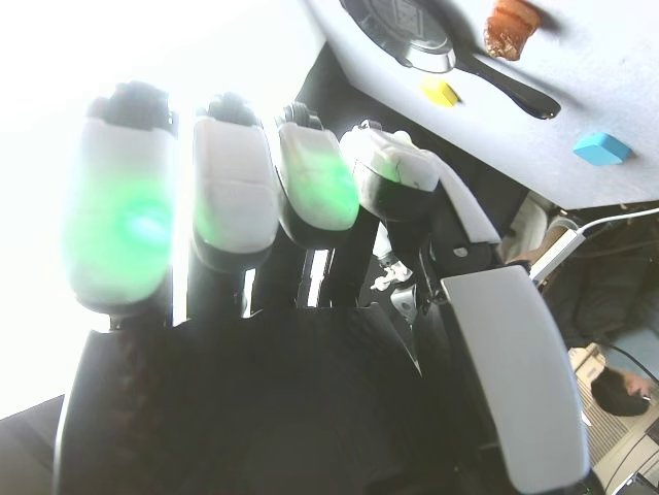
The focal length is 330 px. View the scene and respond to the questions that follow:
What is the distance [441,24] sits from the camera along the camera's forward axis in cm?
33.0

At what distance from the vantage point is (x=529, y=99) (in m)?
0.35

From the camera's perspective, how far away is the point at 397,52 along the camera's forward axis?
0.41 meters

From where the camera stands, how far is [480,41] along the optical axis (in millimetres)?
334
